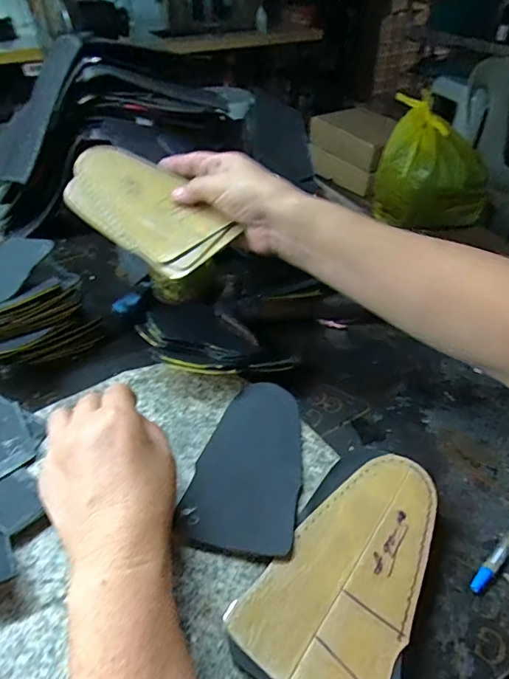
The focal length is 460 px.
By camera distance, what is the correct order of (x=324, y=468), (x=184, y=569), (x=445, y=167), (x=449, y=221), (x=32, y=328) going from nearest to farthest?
(x=184, y=569) → (x=324, y=468) → (x=32, y=328) → (x=445, y=167) → (x=449, y=221)

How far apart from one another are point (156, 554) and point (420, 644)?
0.573ft

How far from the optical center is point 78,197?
403 millimetres

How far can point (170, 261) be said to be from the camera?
0.36 meters

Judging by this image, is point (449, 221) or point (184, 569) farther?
point (449, 221)

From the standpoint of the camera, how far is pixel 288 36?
82.96 inches

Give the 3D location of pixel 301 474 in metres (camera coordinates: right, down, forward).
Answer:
(0.036, 0.102, 0.347)

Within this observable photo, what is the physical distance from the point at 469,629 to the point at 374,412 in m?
0.17

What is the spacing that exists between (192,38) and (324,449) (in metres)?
2.60

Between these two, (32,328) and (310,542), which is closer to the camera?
(310,542)

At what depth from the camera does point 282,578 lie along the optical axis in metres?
0.29

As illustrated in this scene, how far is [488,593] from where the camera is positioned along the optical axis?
0.30 meters

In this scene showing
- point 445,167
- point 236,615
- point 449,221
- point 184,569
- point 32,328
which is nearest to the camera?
point 236,615

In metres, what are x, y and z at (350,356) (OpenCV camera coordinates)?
(0.098, 0.017, 0.470)

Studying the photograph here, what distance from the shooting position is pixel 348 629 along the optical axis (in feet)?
0.88

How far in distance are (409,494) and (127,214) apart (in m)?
0.32

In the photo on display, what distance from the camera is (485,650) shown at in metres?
0.28

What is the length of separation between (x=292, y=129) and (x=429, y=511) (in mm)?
572

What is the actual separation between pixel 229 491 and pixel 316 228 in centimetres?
20.6

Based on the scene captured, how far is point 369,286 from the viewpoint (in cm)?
35.7

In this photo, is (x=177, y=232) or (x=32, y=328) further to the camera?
(x=32, y=328)

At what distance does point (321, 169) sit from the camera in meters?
1.39

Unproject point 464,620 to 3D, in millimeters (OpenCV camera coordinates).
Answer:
(134, 179, 292)
